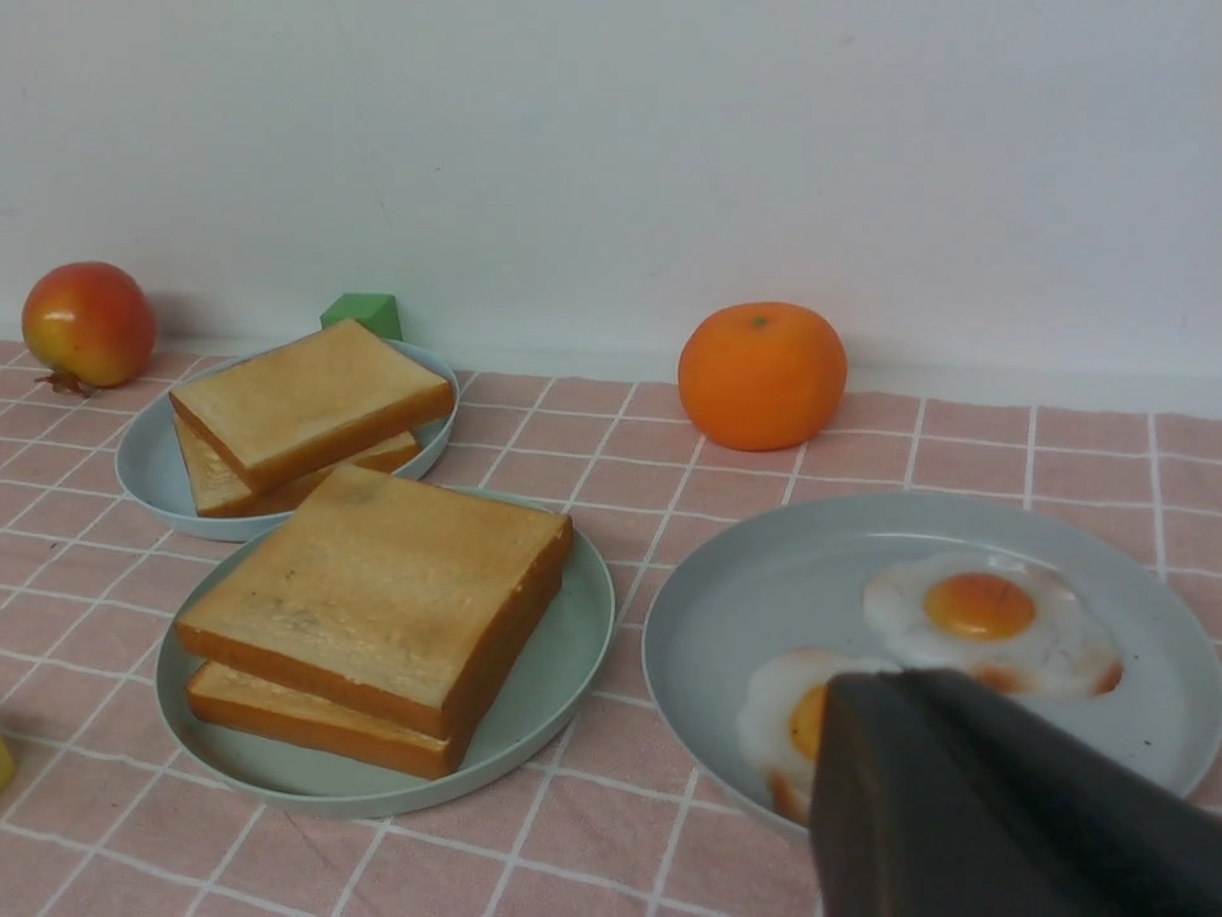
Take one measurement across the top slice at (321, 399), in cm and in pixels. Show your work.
Actual size ≈ 11.6 cm
Edges: (207, 444), (416, 362)
Apparent size = √((416 - 207)² + (444 - 362)²) = 225 px
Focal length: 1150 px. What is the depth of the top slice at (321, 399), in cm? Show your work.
Distance from the camera = focal length × actual size / apparent size = 1150 × 11.6 / 225 = 59.3 cm
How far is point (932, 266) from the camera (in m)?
0.56
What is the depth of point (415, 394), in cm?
58.3
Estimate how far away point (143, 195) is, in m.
0.73
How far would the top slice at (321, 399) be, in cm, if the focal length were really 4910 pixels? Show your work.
Distance from the camera = focal length × actual size / apparent size = 4910 × 11.6 / 225 = 253.1 cm
